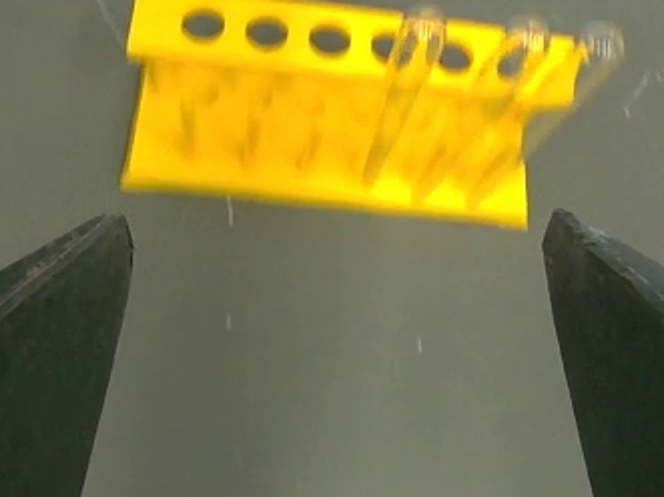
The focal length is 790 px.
1. Taking leftward in the camera view as positive, is the sideways position of the test tube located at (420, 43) minus that of the gripper negative or positive?
negative
2. If a tag for the gripper must sit beside it facing away from the test tube, should it go on the gripper's left or right side?
left
